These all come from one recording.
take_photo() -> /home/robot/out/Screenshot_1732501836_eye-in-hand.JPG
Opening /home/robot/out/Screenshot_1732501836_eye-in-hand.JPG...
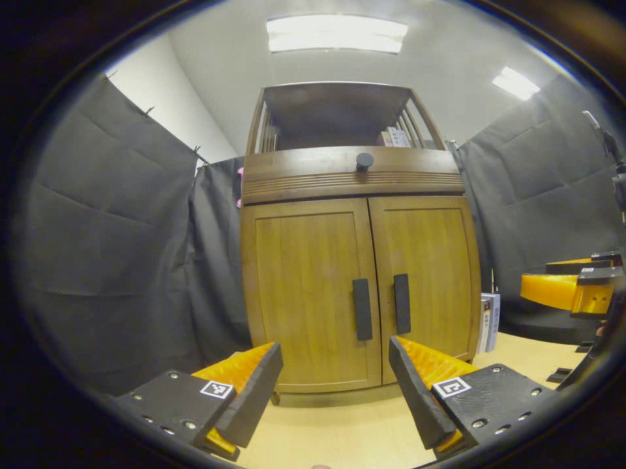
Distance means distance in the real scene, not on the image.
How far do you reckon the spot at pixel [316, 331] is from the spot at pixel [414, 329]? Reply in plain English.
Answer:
The distance of the spot at pixel [316, 331] from the spot at pixel [414, 329] is about 8.6 in.
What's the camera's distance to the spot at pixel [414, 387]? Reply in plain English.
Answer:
The image puts the spot at pixel [414, 387] at a depth of 2.7 in.
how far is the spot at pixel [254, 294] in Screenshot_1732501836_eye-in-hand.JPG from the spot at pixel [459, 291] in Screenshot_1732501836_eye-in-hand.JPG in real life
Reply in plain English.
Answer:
The straight-line distance between the spot at pixel [459, 291] in Screenshot_1732501836_eye-in-hand.JPG and the spot at pixel [254, 294] in Screenshot_1732501836_eye-in-hand.JPG is 18.3 in.
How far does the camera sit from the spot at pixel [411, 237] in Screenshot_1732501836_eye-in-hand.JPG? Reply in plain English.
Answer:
Relative to the camera, the spot at pixel [411, 237] in Screenshot_1732501836_eye-in-hand.JPG sits at a depth of 15.9 in.
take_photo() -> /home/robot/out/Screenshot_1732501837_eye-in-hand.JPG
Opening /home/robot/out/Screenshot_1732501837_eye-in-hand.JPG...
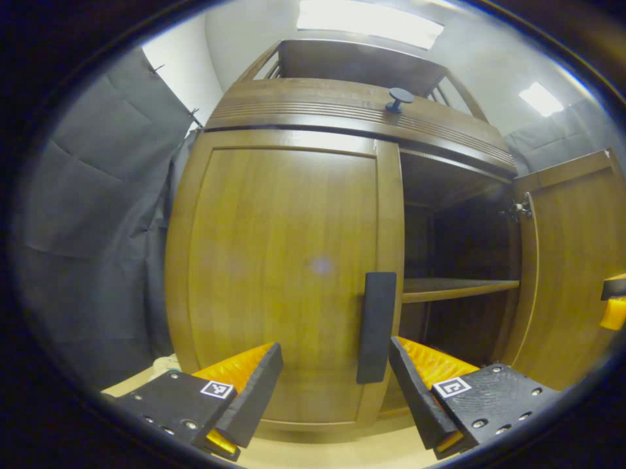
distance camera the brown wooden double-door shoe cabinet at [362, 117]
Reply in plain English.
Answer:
Judging by eye, the brown wooden double-door shoe cabinet at [362, 117] is 8.7 in from the camera.
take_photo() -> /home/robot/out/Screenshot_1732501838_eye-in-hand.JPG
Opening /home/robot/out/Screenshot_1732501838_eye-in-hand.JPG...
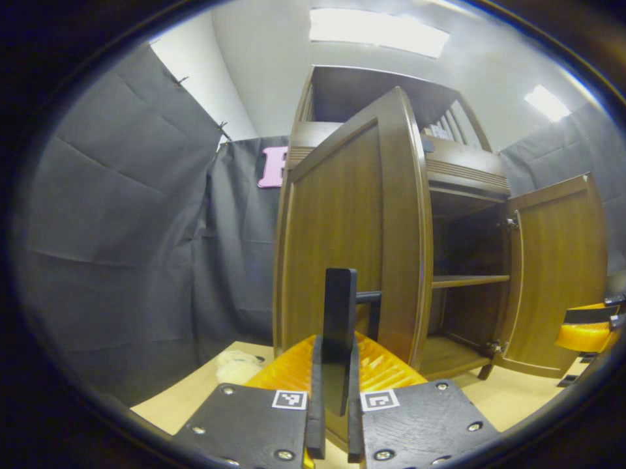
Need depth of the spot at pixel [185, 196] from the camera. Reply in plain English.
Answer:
The spot at pixel [185, 196] lies at roughly 6.7 in from the camera.
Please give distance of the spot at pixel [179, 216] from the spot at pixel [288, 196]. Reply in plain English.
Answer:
The Euclidean distance from the spot at pixel [179, 216] to the spot at pixel [288, 196] measures 4.3 in.
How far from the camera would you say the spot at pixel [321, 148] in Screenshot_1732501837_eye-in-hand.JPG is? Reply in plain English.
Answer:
The spot at pixel [321, 148] in Screenshot_1732501837_eye-in-hand.JPG lies at roughly 8.2 in from the camera.
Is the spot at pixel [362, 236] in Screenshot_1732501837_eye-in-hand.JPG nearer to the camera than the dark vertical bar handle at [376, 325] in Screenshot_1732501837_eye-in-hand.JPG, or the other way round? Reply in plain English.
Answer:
Looking at the dark vertical bar handle at [376, 325] in Screenshot_1732501837_eye-in-hand.JPG and the spot at pixel [362, 236] in Screenshot_1732501837_eye-in-hand.JPG, what sits nearer the lens is the dark vertical bar handle at [376, 325] in Screenshot_1732501837_eye-in-hand.JPG.
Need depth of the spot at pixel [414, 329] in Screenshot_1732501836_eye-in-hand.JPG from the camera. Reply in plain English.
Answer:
Along the camera's viewing axis, the spot at pixel [414, 329] in Screenshot_1732501836_eye-in-hand.JPG is 14.8 in out.
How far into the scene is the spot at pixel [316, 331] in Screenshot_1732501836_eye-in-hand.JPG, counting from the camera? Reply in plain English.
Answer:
The distance from the camera to the spot at pixel [316, 331] in Screenshot_1732501836_eye-in-hand.JPG comes out to 15.1 in.
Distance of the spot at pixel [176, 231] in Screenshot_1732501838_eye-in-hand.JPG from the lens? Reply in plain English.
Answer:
The camera sees the spot at pixel [176, 231] in Screenshot_1732501838_eye-in-hand.JPG at a depth of 6.5 in.
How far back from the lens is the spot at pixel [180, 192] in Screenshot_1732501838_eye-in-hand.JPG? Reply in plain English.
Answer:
The spot at pixel [180, 192] in Screenshot_1732501838_eye-in-hand.JPG lies at roughly 6.7 in from the camera.
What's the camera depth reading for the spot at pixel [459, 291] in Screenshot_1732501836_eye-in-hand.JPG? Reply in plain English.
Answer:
Looking through the camera, the spot at pixel [459, 291] in Screenshot_1732501836_eye-in-hand.JPG is about 15.2 in away.
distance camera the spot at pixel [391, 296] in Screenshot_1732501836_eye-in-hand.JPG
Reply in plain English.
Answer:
Seen from the camera, the spot at pixel [391, 296] in Screenshot_1732501836_eye-in-hand.JPG lies at a depth of 15.3 in.
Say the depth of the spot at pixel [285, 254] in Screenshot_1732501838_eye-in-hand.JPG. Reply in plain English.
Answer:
Seen from the camera, the spot at pixel [285, 254] in Screenshot_1732501838_eye-in-hand.JPG lies at a depth of 5.9 in.
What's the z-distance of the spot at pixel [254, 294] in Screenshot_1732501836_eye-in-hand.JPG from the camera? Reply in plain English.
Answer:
The camera sees the spot at pixel [254, 294] in Screenshot_1732501836_eye-in-hand.JPG at a depth of 16.0 in.
